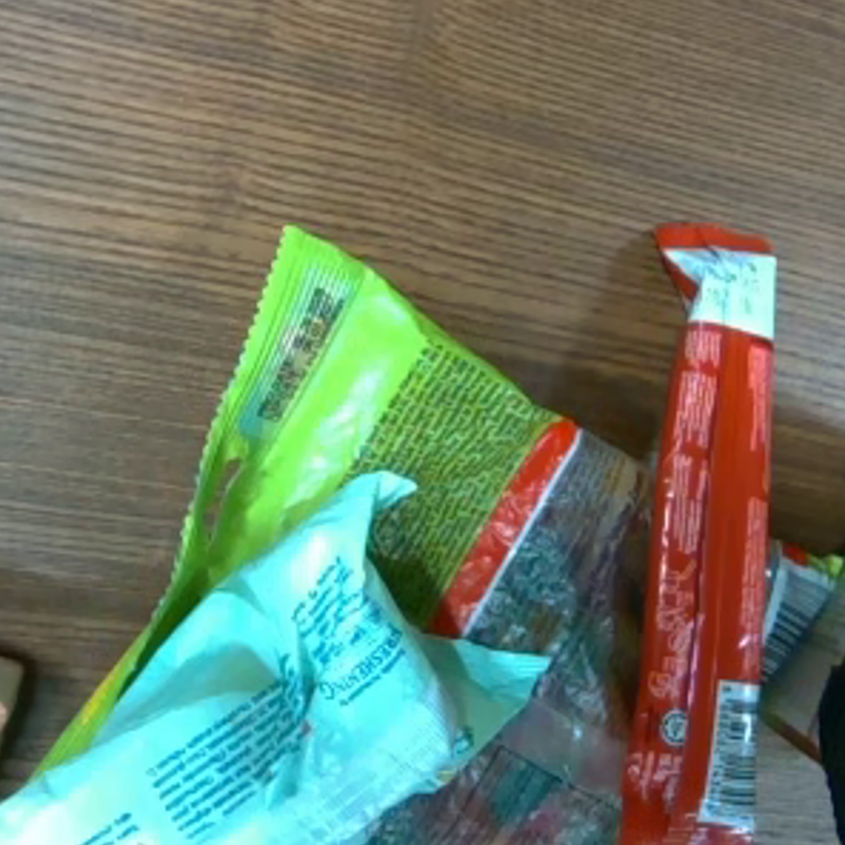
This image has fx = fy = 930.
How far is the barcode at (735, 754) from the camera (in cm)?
20.6
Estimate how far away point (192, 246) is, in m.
0.216
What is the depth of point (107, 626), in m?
0.220
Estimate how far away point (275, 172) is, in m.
0.219
